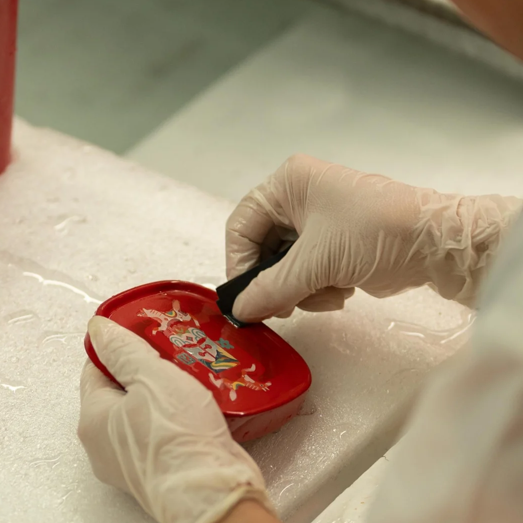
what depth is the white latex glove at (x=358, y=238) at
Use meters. 0.798 m
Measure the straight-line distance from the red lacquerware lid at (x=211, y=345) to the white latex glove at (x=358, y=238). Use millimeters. 105 mm
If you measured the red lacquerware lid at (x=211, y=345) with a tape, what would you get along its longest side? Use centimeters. 12.3 cm
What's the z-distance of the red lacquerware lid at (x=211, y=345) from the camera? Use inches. 31.4 in
